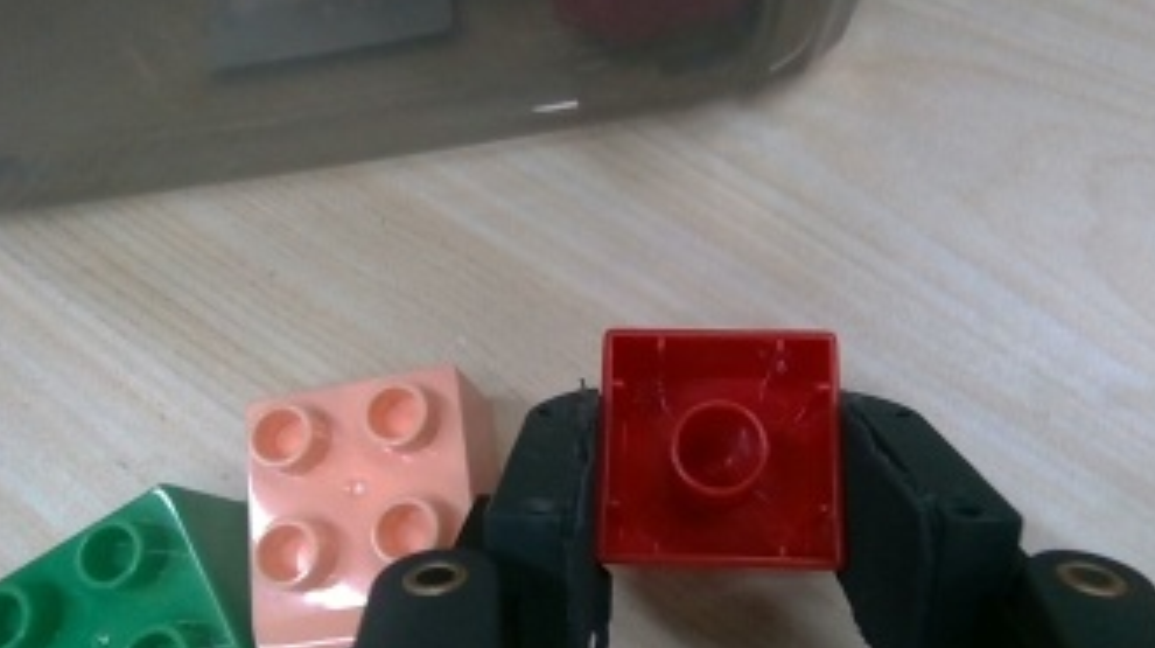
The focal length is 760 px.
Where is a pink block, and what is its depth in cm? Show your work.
Location: (362, 492)
Edge pixels: (251, 545), (471, 504)
Size in the image = √((471 − 251)² + (545 − 504)²) = 224 px
Actual size ≈ 2.9 cm
Distance = focal length × actual size ÷ size in the image = 760 × 2.9 ÷ 224 = 9.8 cm
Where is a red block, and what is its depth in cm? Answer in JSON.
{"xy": [719, 446], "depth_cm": 9.3}
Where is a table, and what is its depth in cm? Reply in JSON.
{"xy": [1132, 246], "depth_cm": 12.9}
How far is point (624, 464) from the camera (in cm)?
9.4
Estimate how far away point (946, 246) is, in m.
0.13
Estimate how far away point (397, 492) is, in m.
0.10
